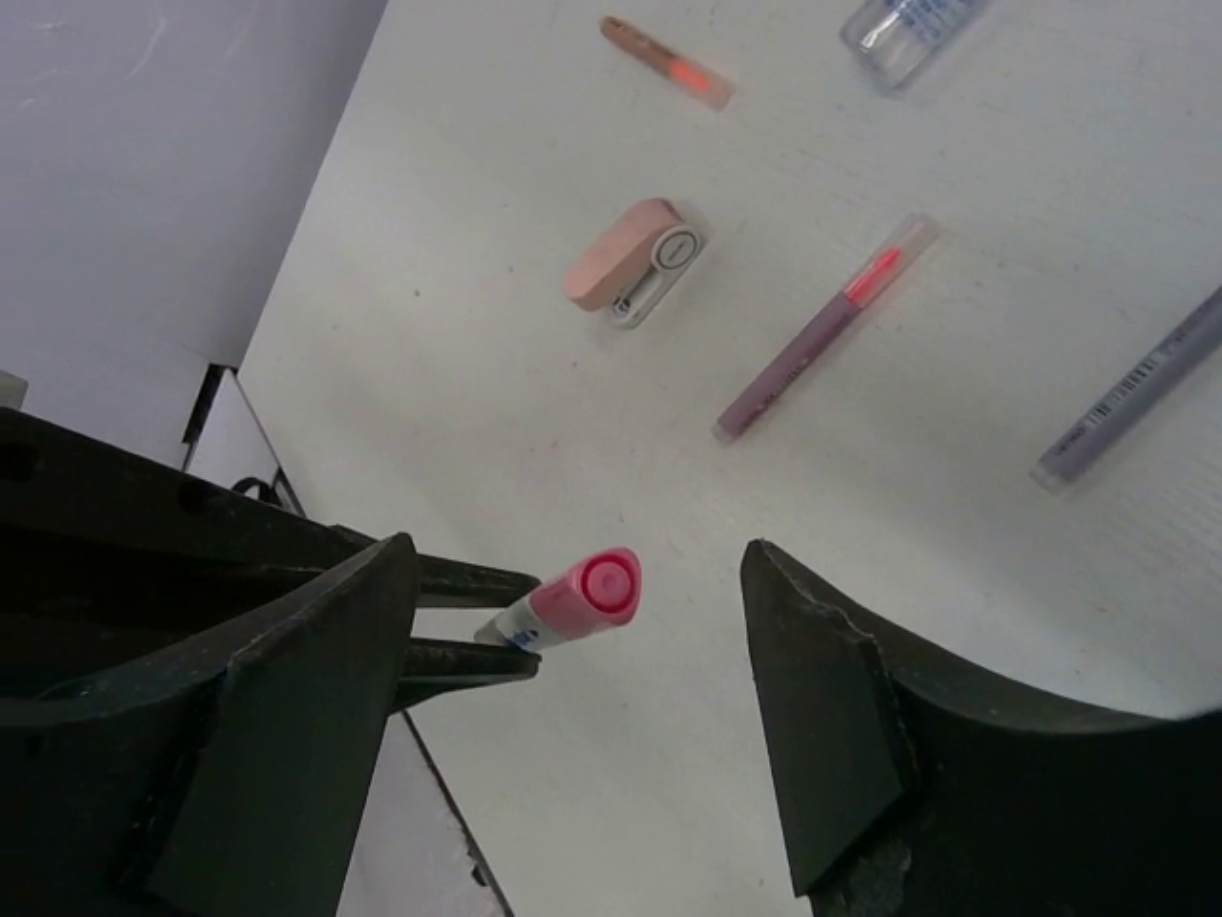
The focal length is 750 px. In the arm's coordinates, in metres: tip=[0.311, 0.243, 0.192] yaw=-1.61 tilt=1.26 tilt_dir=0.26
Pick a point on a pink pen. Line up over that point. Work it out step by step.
Pink pen: at (592, 597)
Spot straight below the gripper: (911, 605)
Offset right in the picture: about 0.019 m (measured in the arm's xy plane; from this camera angle, the point appears left of the landing spot)
Offset up in the picture: about -0.010 m
Picture right, in the arm's axes = (cos(yaw), sin(yaw)) = (cos(-1.61), sin(-1.61)) = (-0.039, -0.999)
Picture up, in the arm's axes = (-sin(yaw), cos(yaw)) = (0.999, -0.039)
Move = offset right * picture right + offset up * picture up = 0.019 * (-0.039, -0.999) + (-0.010) * (0.999, -0.039) = (-0.011, -0.019) m
Goal = tip + move = (0.311, 0.243) + (-0.011, -0.019) = (0.300, 0.224) m
Distance to move = sqrt((-0.011)^2 + (-0.019)^2) = 0.022 m
Lined up already (within 0.02 m)? 0.022 >= 0.02, so no
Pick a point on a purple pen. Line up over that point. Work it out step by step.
Purple pen: at (913, 237)
Spot straight below the gripper: (911, 605)
Offset right in the picture: about 0.019 m
Offset up in the picture: about 0.139 m
Picture right, in the arm's axes = (cos(yaw), sin(yaw)) = (cos(-1.61), sin(-1.61)) = (-0.039, -0.999)
Picture up, in the arm's axes = (-sin(yaw), cos(yaw)) = (0.999, -0.039)
Move = offset right * picture right + offset up * picture up = 0.019 * (-0.039, -0.999) + 0.139 * (0.999, -0.039) = (0.138, -0.024) m
Goal = tip + move = (0.311, 0.243) + (0.138, -0.024) = (0.449, 0.219) m
Distance to move = sqrt(0.138^2 + (-0.024)^2) = 0.140 m
Lined up already (within 0.02 m)? 0.140 >= 0.02, so no
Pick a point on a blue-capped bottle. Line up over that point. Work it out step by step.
Blue-capped bottle: at (892, 37)
Spot straight below the gripper: (911, 605)
Offset right in the picture: about 0.026 m (measured in the arm's xy plane; from this camera angle, the point appears left of the landing spot)
Offset up in the picture: about 0.214 m
Picture right, in the arm's axes = (cos(yaw), sin(yaw)) = (cos(-1.61), sin(-1.61)) = (-0.039, -0.999)
Picture up, in the arm's axes = (-sin(yaw), cos(yaw)) = (0.999, -0.039)
Move = offset right * picture right + offset up * picture up = 0.026 * (-0.039, -0.999) + 0.214 * (0.999, -0.039) = (0.213, -0.034) m
Goal = tip + move = (0.311, 0.243) + (0.213, -0.034) = (0.524, 0.209) m
Distance to move = sqrt(0.213^2 + (-0.034)^2) = 0.216 m
Lined up already (within 0.02 m)? 0.216 >= 0.02, so no
